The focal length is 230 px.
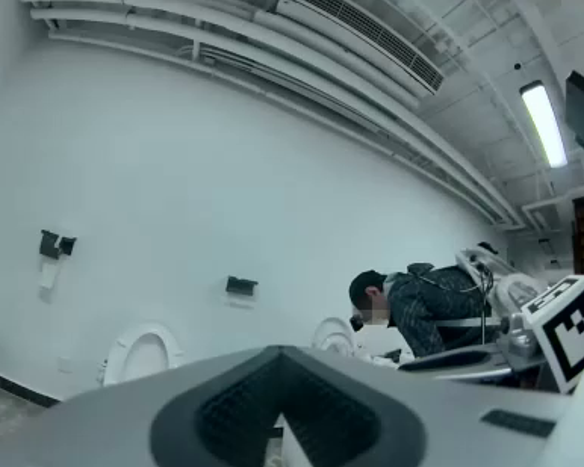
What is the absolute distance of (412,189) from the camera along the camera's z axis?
2.34 meters

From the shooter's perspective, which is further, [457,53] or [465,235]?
[465,235]

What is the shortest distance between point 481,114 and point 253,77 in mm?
2200

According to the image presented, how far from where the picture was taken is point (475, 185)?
239.8 cm

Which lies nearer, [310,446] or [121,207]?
[310,446]

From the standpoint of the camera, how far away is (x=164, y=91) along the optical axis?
4.465 feet

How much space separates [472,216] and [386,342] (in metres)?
2.57

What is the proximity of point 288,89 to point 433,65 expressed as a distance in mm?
1165

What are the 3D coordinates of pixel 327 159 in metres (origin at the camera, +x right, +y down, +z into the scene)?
(0.303, -0.628, 1.874)

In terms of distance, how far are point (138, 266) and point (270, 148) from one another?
1.21m

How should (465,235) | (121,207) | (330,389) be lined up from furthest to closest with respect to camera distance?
1. (465,235)
2. (121,207)
3. (330,389)

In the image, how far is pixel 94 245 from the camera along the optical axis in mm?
1076

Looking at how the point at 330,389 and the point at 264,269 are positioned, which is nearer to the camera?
the point at 330,389

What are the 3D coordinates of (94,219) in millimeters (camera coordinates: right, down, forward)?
(-1166, -83, 1090)

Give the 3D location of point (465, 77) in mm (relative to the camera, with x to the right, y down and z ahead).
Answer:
(1476, -1318, 1456)

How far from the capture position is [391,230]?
81.73 inches

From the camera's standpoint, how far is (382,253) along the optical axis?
1978 millimetres

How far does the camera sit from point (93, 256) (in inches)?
41.88

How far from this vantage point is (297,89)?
1.70m

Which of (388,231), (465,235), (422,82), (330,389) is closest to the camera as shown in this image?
(330,389)

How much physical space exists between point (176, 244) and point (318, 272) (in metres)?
1.00

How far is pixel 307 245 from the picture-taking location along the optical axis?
5.461ft

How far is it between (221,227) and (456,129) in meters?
2.59
